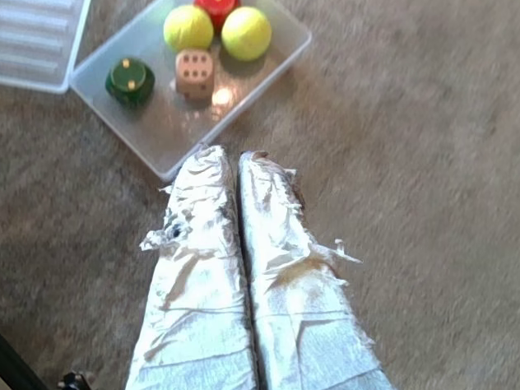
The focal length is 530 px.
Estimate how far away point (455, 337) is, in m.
0.660
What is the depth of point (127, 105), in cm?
71.5
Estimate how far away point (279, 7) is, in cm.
70.4
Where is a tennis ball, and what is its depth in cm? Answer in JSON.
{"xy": [245, 29], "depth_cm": 67.4}
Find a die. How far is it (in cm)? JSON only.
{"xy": [194, 63], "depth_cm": 67.5}
